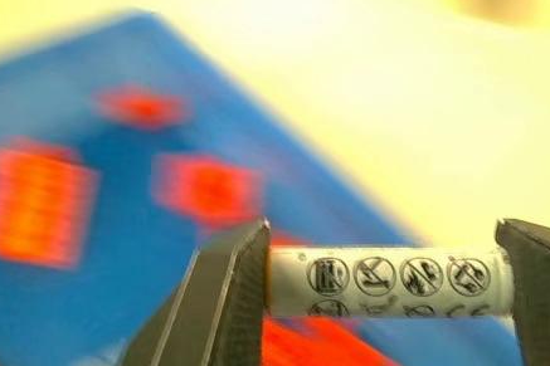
Q1. For my lab report, what is the width of the battery? Tell me briefly.
A1. Probably around 13 millimeters.

Q2. wondering how long the battery is
Answer in a sentence.
A2. It measures roughly 46 millimeters.

Q3. camera to the battery distance pls
Answer in a sentence.
A3. The battery sits about 93 millimeters away.

